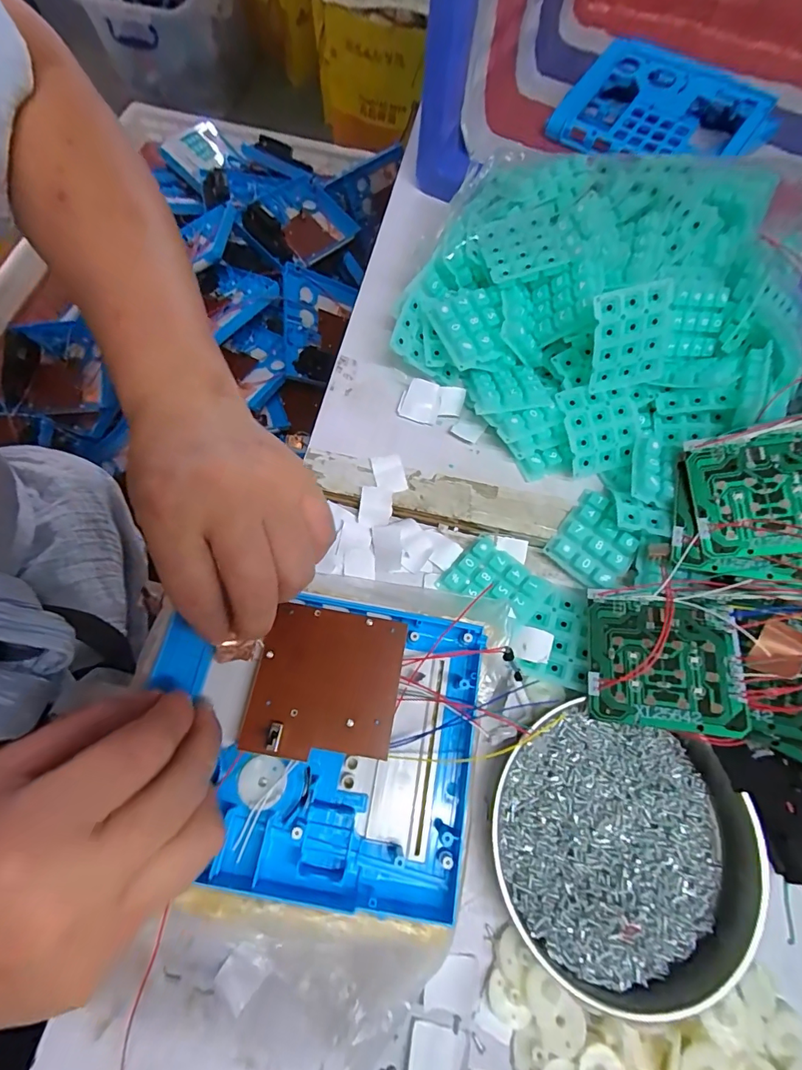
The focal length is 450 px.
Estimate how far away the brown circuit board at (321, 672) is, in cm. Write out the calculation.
Endpoints: (332, 609), (305, 760)
True size ~ 7.9 cm
Size in pixels = sqrt((332 - 305)**2 + (760 - 609)**2) = 153 px
Distance = focal length * true size / size in pixels = 450 * 7.9 / 153 = 23.2 cm
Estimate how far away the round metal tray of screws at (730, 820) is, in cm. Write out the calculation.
Endpoints: (584, 699), (584, 1004)
True size ~ 16.1 cm
Size in pixels = 1004 - 699 = 305 px
Distance = focal length * true size / size in pixels = 450 * 16.1 / 305 = 23.8 cm
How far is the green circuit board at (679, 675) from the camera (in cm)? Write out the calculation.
Endpoints: (589, 668), (743, 668)
True size ~ 8.4 cm
Size in pixels = 743 - 589 = 154 px
Distance = focal length * true size / size in pixels = 450 * 8.4 / 154 = 24.5 cm
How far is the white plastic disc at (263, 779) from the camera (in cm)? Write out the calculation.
Endpoints: (263, 756), (263, 810)
True size ~ 2.6 cm
Size in pixels = 810 - 756 = 54 px
Distance = focal length * true size / size in pixels = 450 * 2.6 / 54 = 21.7 cm
